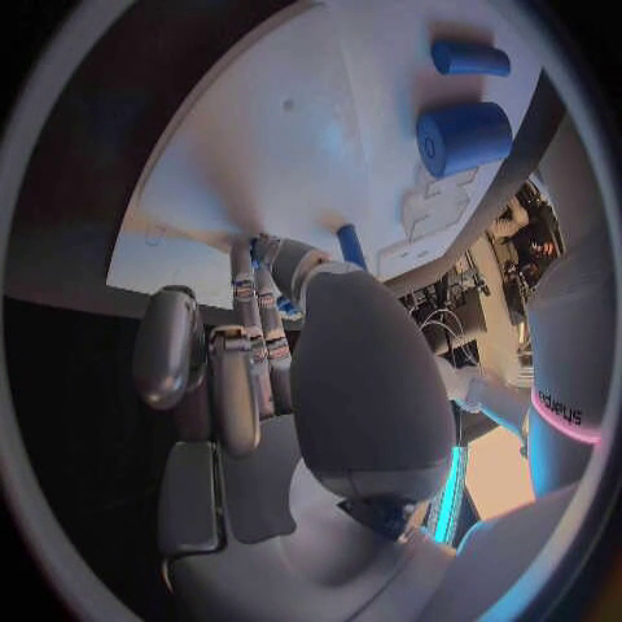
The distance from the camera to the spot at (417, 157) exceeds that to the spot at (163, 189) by 3 centimeters.
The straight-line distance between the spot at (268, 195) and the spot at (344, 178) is 5 centimeters.
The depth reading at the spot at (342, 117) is 7 centimeters.
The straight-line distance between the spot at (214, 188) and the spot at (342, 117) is 7 centimeters.
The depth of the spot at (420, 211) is 13 centimeters.
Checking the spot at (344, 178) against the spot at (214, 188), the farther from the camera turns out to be the spot at (344, 178).
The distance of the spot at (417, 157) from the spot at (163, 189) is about 16 centimeters.
